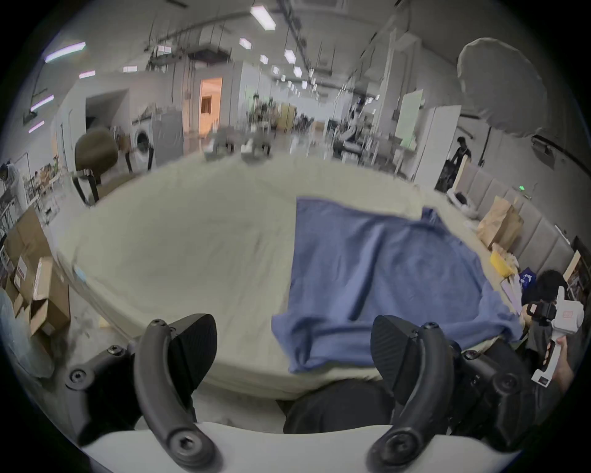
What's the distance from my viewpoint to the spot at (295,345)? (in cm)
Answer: 18.2
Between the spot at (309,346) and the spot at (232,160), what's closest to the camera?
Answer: spot at (309,346)
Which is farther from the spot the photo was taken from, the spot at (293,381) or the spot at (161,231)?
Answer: spot at (161,231)
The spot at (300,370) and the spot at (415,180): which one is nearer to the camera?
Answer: spot at (300,370)
